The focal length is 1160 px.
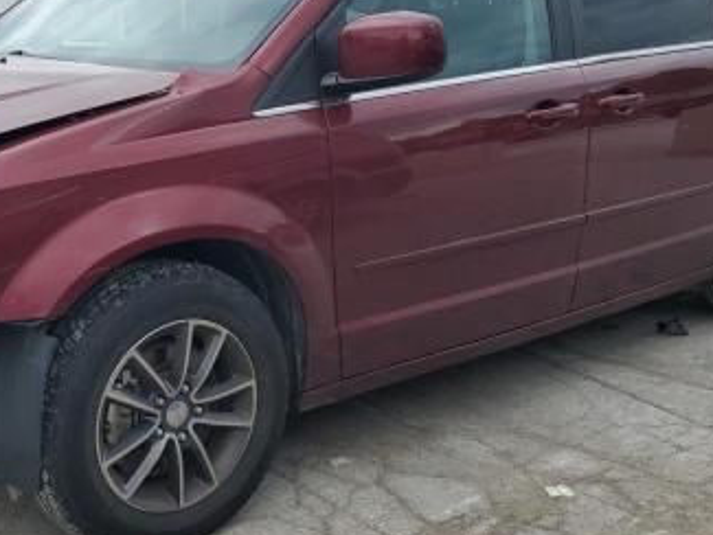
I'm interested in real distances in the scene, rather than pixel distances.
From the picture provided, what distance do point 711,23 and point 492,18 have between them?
1335 mm

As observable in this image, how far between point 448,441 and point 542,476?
39 centimetres

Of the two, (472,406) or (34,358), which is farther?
(472,406)

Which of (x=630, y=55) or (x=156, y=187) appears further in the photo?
(x=630, y=55)

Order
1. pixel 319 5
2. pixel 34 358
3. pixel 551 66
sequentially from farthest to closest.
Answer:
pixel 551 66 → pixel 319 5 → pixel 34 358

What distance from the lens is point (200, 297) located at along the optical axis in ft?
10.0

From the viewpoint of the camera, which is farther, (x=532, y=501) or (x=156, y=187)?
(x=532, y=501)

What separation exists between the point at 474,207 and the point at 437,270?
9.7 inches

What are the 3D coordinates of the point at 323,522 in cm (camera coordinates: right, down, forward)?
(-10, 74, 338)

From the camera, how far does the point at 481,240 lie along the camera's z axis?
3823mm

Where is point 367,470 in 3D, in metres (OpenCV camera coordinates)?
(0.03, 0.65, 3.76)

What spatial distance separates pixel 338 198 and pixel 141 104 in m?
0.66

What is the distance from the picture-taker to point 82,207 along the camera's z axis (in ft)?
9.33

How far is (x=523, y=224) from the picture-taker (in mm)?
3957

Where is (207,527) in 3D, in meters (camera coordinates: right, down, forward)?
(-0.42, 0.73, 3.22)

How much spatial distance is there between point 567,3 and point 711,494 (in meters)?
1.72

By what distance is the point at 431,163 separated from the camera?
359cm

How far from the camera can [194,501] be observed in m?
3.18

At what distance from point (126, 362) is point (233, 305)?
0.34 m

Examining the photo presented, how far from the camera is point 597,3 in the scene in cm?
423

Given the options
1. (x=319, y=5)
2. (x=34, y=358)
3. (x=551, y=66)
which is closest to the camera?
(x=34, y=358)

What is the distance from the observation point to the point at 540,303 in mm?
4139

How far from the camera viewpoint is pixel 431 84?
143 inches
